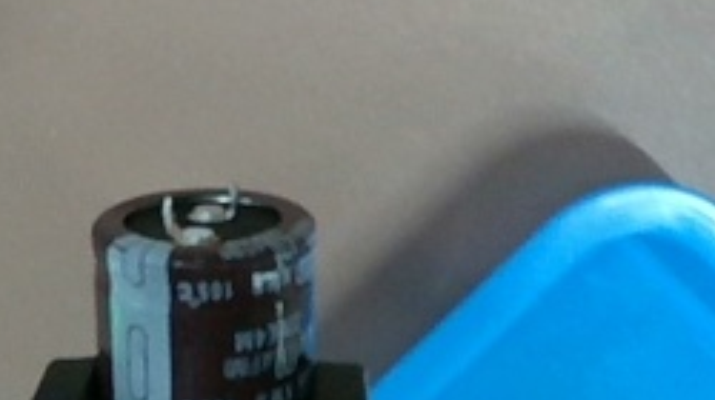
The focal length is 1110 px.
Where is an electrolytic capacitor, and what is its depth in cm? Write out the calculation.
Location: (201, 270)
Edges: (107, 385), (310, 385)
Size in the image = 310 - 107 = 203 px
Real size ≈ 2.7 cm
Depth = focal length · real size / size in the image = 1110 · 2.7 / 203 = 14.8 cm
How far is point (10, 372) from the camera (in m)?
0.33
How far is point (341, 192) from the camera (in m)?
0.32
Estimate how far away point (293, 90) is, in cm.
31.1
